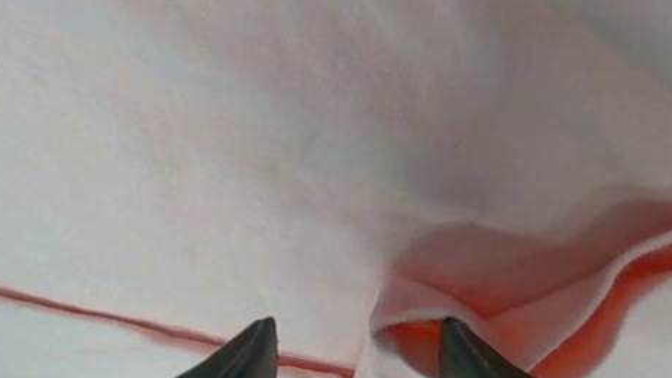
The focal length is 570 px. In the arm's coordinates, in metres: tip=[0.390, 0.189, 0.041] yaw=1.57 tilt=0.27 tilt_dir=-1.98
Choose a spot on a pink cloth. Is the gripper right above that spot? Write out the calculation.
Pink cloth: at (365, 122)
Where the gripper would land: (382, 251)
Gap right in the picture: about -0.005 m
Gap up in the picture: about 0.044 m
Picture right, in the arm's axes = (cos(yaw), sin(yaw)) = (cos(1.57), sin(1.57)) = (0.001, 1.000)
Picture up, in the arm's axes = (-sin(yaw), cos(yaw)) = (-1.000, 0.001)
Move = gap right * picture right + gap up * picture up = -0.005 * (0.001, 1.000) + 0.044 * (-1.000, 0.001) = (-0.044, -0.005) m
New position = tip + move = (0.390, 0.189) + (-0.044, -0.005) = (0.346, 0.184) m
Length of the move = sqrt((-0.044)^2 + (-0.005)^2) = 0.044 m
Lined up (within 0.02 m)? 0.044 >= 0.02, so no
